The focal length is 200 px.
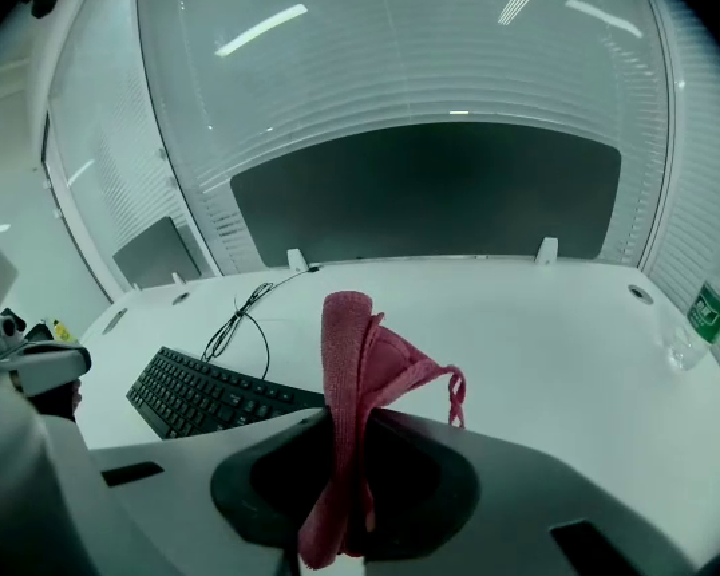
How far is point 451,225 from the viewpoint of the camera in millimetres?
357

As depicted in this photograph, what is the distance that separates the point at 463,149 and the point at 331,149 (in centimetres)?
22.0

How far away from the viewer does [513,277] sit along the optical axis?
0.313m

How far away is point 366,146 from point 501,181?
0.772 feet

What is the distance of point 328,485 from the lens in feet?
0.257

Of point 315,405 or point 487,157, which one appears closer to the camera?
point 315,405

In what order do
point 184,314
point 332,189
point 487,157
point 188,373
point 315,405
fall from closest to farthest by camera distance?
point 315,405, point 188,373, point 487,157, point 332,189, point 184,314

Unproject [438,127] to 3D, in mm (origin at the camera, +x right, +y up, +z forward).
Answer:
(125, 256, 272)

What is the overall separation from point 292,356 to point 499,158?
0.450 m

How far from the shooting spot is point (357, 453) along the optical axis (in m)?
0.084

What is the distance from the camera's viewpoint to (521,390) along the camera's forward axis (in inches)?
6.34

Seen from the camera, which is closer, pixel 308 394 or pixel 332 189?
pixel 308 394

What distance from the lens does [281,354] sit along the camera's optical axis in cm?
26.7

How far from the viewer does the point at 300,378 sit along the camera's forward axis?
22.7cm

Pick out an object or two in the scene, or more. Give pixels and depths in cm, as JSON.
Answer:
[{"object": "pink cloth", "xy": [353, 352], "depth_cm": 10.2}]

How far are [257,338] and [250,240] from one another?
32.1 cm

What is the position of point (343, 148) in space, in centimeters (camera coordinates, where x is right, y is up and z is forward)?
(-2.7, 24.3, 31.7)

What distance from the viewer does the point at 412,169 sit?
0.318m
